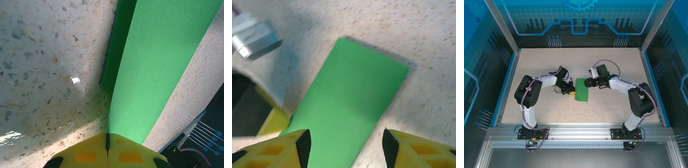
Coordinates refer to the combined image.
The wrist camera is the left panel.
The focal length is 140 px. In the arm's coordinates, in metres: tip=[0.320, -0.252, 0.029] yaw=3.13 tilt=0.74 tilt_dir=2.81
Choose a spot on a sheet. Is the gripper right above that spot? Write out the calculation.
Sheet: pixel (157, 66)
Spot straight below the gripper: (91, 124)
Offset right in the image: about 0.066 m
Offset up in the image: about 0.024 m
Image right, in the arm's axes = (cos(yaw), sin(yaw)) = (cos(3.13), sin(3.13)) = (-1.000, 0.012)
Image up, in the arm's axes = (-sin(yaw), cos(yaw)) = (-0.012, -1.000)
Move = offset right * image right + offset up * image up = 0.066 * (-1.000, 0.012) + 0.024 * (-0.012, -1.000) = (-0.066, -0.023) m
Target = tip + move = (0.320, -0.252) + (-0.066, -0.023) = (0.254, -0.275) m
Distance to move = sqrt((-0.066)^2 + (-0.023)^2) = 0.070 m
Lined up (within 0.02 m)? 0.070 >= 0.02, so no
